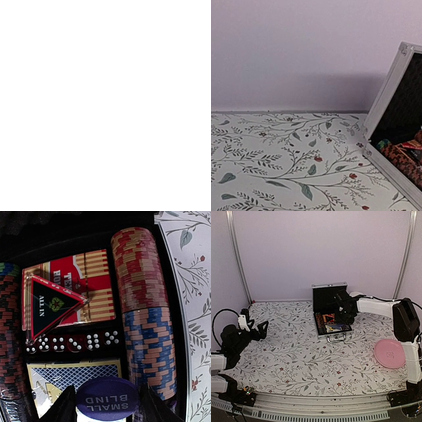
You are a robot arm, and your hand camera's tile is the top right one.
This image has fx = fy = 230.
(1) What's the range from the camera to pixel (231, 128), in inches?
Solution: Approx. 17.9 inches
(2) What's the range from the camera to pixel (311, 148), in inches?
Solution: Approx. 17.7 inches
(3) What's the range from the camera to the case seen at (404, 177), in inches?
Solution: Approx. 14.5 inches
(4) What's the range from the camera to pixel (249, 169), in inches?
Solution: Approx. 14.2 inches
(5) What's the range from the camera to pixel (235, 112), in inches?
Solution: Approx. 20.5 inches
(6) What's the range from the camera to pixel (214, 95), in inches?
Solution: Approx. 20.1 inches
